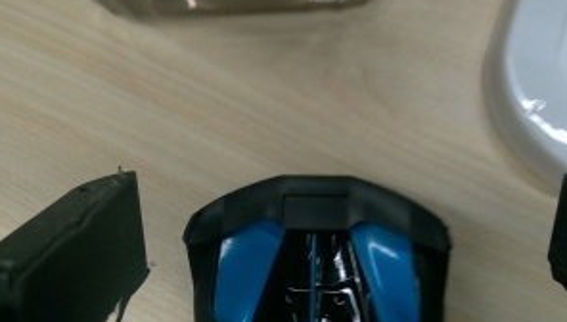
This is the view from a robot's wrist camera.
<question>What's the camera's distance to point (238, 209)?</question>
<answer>Estimated at 11.1 cm.</answer>
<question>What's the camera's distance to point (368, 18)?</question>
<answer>Estimated at 15.5 cm.</answer>
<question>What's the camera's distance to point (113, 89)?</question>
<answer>Estimated at 16.5 cm.</answer>
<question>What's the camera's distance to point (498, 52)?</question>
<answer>Estimated at 14.0 cm.</answer>
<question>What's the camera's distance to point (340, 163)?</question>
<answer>Estimated at 14.3 cm.</answer>
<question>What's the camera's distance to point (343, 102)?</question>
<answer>Estimated at 14.8 cm.</answer>
